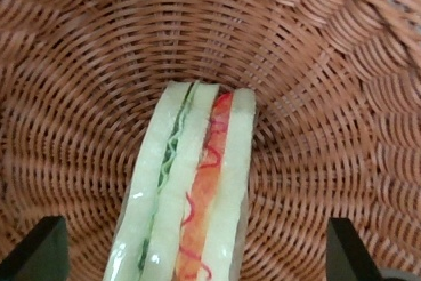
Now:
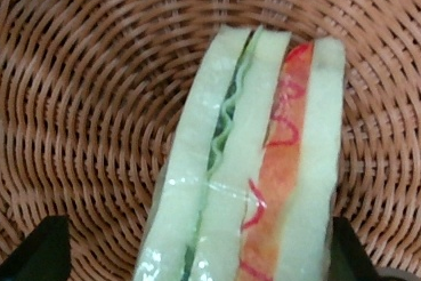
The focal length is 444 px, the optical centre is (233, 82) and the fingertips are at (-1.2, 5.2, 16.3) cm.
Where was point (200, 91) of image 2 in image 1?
[153, 131]
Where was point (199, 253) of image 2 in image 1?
[151, 243]
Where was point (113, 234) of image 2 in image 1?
[99, 238]
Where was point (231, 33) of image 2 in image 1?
[176, 87]
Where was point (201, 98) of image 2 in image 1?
[154, 136]
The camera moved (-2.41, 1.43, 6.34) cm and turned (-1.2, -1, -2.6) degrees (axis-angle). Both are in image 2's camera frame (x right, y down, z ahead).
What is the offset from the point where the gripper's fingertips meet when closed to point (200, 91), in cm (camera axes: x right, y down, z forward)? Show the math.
In image 1: (153, 131)
Lens distortion: small
Without the rotation = (153, 131) rotated by (1.2, 1, 2.6) degrees = (159, 118)
Parallax in x = 159 - 200 = -41 px
Pixels from centre = 159 - 233 = -74 px
Depth = (focal length * move right - pixels from centre * move ahead) / parallax = (444 * (-2.41) - (-74) * 6.34) / (-41) = (-1070.04 - (-469.16)) / (-41) = -600.88 / (-41) = 14.7 cm
Right of the camera = (x - centre x) * depth / focal length = (200 - 233) * 14.7 / 444 = -1.1 cm
Down from the camera = (y - centre y) * depth / focal length = (91 - 82) * 14.7 / 444 = 0.3 cm
Offset = (right, down, depth) - fingertips = (-1.1, 0.3, 14.7) - (-1.2, 5.2, 16.3) = (0.1, -4.9, -1.6) cm
Is that point where the fingertips would close? no
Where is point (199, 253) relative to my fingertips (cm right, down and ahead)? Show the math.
In image 1: (151, 243)
Lens distortion: small
Without the rotation = (151, 243) rotated by (1.2, 1, 2.6) degrees = (153, 228)
Parallax in x = 153 - 199 = -46 px
Pixels from centre = 153 - 233 = -80 px
Depth = (focal length * move right - pixels from centre * move ahead) / parallax = (444 * (-2.41) - (-80) * 6.34) / (-46) = (-1070.04 - (-507.2)) / (-46) = -562.84 / (-46) = 12.2 cm
Right of the camera = (x - centre x) * depth / focal length = (199 - 233) * 12.2 / 444 = -0.9 cm
Down from the camera = (y - centre y) * depth / focal length = (253 - 82) * 12.2 / 444 = 4.7 cm
Offset = (right, down, depth) - fingertips = (-0.9, 4.7, 12.2) - (-1.2, 5.2, 16.3) = (0.3, -0.5, -4.1) cm
Is that point where the fingertips would close? maybe
